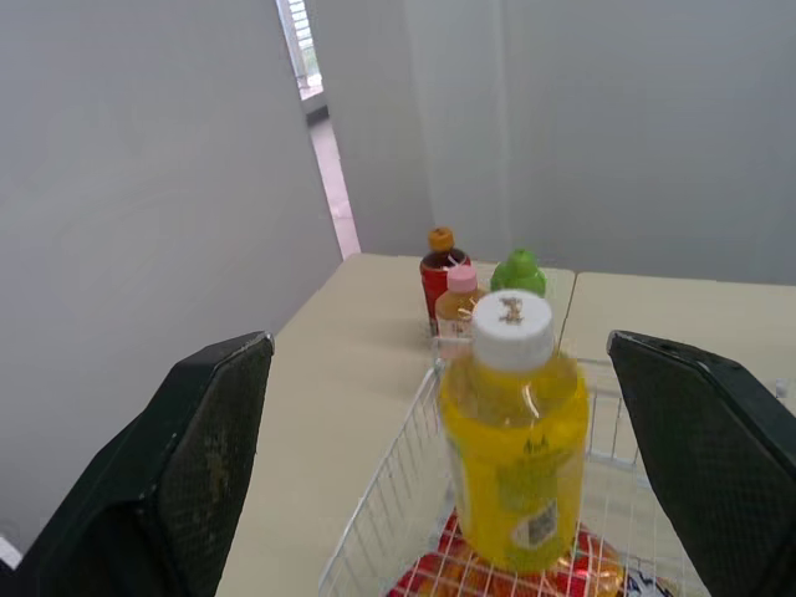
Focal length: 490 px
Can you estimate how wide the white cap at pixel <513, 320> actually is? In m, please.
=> Approximately 0.028 m.
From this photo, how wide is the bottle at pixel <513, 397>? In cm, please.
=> Approximately 5.4 cm.
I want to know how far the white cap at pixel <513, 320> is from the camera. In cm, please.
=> Approximately 17.2 cm.
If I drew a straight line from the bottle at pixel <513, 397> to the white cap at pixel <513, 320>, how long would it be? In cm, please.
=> Approximately 2.8 cm.
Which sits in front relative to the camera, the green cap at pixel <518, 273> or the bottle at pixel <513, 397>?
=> The bottle.
